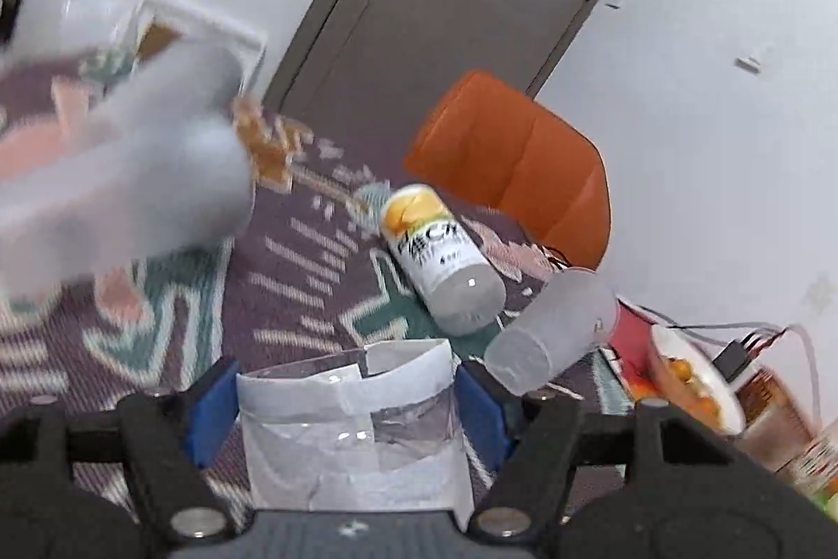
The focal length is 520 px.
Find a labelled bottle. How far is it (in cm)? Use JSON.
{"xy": [461, 288], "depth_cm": 38.7}
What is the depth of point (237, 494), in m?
0.212
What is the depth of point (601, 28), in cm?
156.4
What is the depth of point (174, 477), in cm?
7.0
